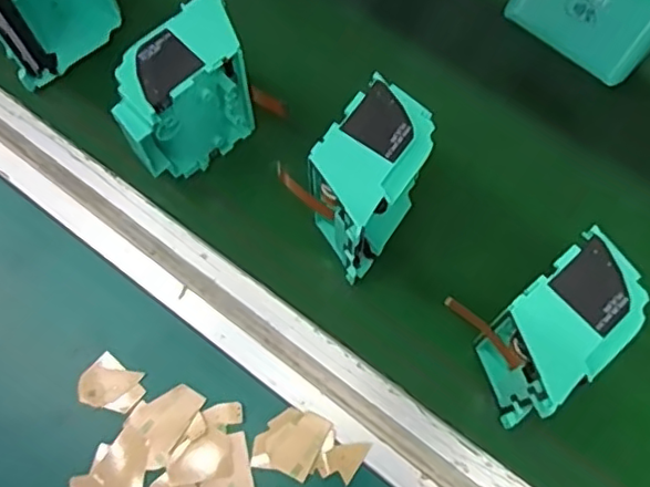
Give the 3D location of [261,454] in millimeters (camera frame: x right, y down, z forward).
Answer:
(-29, 98, 308)

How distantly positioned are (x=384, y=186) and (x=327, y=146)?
31mm

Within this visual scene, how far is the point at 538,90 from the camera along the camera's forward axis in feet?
1.262

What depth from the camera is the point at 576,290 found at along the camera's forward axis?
0.263 m

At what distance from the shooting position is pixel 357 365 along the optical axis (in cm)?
32.4

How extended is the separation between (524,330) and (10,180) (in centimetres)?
27.9

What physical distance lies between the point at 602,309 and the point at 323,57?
211 millimetres

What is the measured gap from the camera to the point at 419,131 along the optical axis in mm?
292

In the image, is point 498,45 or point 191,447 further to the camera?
point 498,45

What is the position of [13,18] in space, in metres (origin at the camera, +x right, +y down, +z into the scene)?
(-0.166, -0.121, 0.349)

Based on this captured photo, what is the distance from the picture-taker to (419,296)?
0.339 metres

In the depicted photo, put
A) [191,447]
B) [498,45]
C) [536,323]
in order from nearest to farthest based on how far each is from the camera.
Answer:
[536,323]
[191,447]
[498,45]

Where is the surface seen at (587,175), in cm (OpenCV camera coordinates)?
(15.0, -3.9, 37.1)

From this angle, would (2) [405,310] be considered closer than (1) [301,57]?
Yes

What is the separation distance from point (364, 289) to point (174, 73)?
142 mm

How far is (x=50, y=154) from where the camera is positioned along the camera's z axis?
365mm

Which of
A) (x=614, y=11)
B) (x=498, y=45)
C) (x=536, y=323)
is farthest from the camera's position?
(x=498, y=45)

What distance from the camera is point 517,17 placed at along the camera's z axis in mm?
371

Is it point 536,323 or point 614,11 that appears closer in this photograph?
point 536,323

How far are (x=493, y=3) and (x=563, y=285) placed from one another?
0.217m

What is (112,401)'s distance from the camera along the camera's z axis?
32.1 centimetres

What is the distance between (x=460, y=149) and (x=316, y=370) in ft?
0.481

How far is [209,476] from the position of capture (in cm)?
30.7
